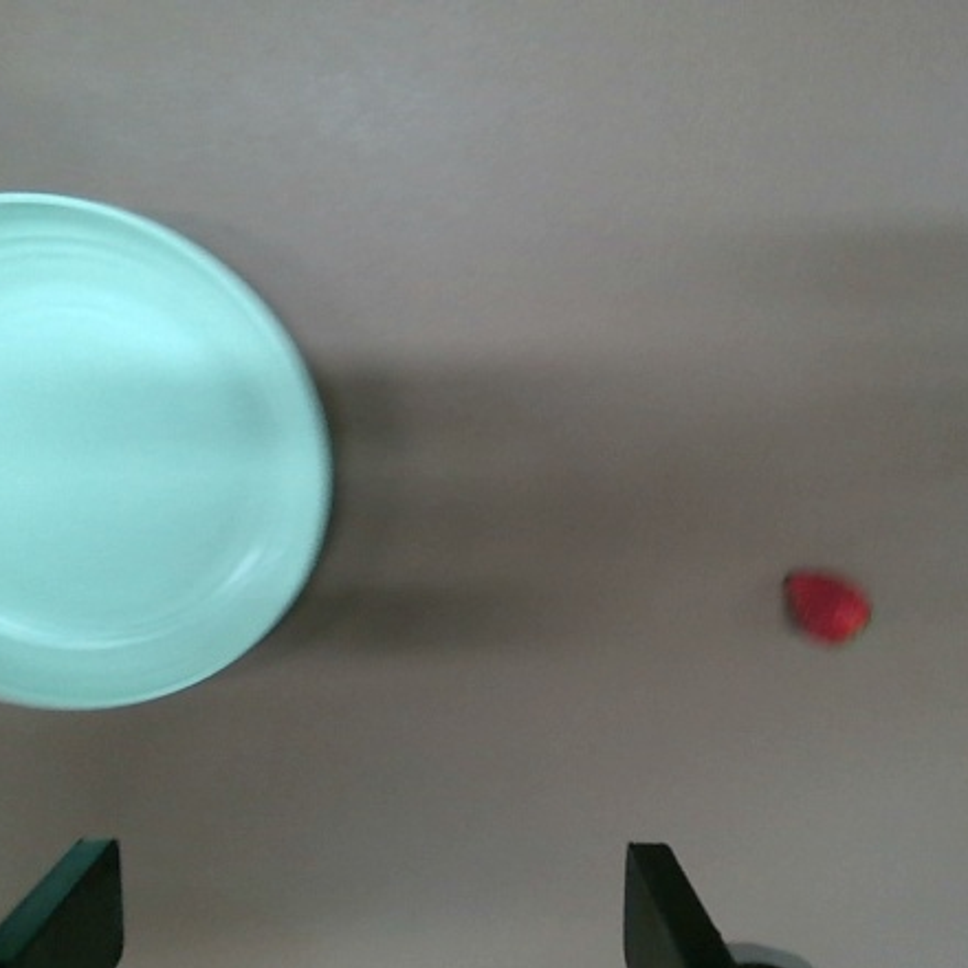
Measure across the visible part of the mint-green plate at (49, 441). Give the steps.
True size ≈ 19.7 cm
Opposite edges: (46, 196), (46, 705)
Apparent size = 705 - 196 = 509 px
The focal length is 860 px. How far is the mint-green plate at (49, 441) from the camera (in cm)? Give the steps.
Distance = focal length * true size / apparent size = 860 * 19.7 / 509 = 33.3 cm
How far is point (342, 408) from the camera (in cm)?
34.7
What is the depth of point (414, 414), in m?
0.351
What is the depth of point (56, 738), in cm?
37.9
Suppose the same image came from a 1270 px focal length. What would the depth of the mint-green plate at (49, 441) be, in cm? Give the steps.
Distance = focal length * true size / apparent size = 1270 * 19.7 / 509 = 49.2 cm
